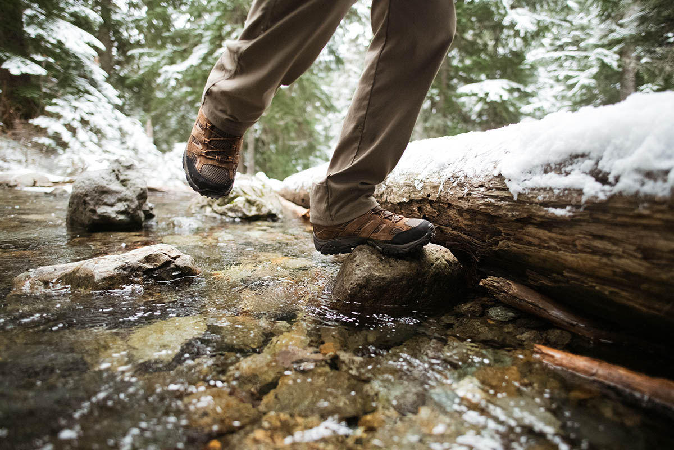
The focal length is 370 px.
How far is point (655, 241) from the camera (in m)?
0.565
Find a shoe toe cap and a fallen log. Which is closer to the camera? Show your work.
Shoe toe cap: pixel (413, 231), depth ≈ 85.9 cm
Fallen log: pixel (546, 309), depth ≈ 76.8 cm
Depths: 76.8 < 85.9
Closer: fallen log
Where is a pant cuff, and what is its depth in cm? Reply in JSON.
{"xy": [326, 210], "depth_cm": 86.9}
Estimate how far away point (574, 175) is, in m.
0.660
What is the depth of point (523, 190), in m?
0.738
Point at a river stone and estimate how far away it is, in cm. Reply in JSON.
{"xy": [108, 271], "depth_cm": 85.9}
